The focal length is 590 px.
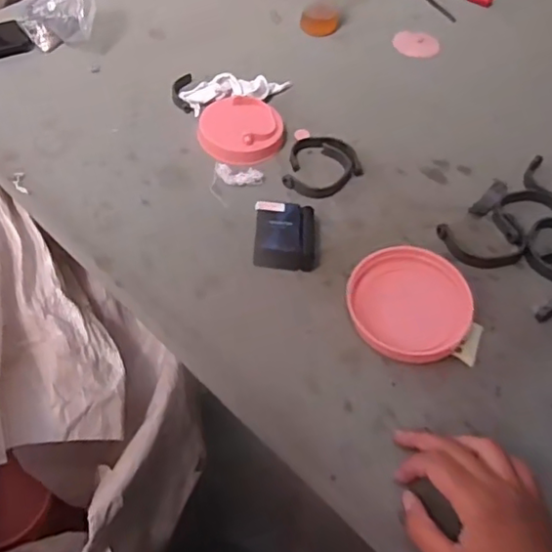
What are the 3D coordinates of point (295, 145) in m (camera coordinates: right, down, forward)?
(0.021, -0.147, 0.651)

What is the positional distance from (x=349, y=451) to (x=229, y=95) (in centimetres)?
40.7

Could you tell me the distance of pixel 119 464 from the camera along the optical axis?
54.1cm

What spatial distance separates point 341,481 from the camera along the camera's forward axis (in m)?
0.47

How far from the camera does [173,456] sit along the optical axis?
605 millimetres

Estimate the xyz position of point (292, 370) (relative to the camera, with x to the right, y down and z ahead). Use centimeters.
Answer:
(1.0, 7.1, 50.8)

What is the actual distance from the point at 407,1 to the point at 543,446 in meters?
0.64

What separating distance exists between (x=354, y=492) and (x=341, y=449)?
28 millimetres

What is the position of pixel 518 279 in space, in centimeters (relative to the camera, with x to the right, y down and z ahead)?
(21.6, -0.3, 59.0)

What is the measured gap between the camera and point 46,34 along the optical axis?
0.72 metres

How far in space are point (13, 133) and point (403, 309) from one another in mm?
454

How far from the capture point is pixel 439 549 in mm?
434

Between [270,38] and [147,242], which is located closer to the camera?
[147,242]

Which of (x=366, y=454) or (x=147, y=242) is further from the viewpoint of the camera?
(x=147, y=242)

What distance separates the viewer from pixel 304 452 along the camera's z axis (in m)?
0.48

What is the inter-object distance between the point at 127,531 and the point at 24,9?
631 millimetres

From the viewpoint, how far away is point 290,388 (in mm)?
500

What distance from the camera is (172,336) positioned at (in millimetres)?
515

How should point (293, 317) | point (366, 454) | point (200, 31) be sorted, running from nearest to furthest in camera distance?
point (366, 454) → point (293, 317) → point (200, 31)

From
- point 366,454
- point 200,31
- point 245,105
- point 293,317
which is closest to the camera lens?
point 366,454

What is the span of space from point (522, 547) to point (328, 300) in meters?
0.21

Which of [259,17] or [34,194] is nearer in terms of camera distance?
[34,194]

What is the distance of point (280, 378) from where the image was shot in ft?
1.65
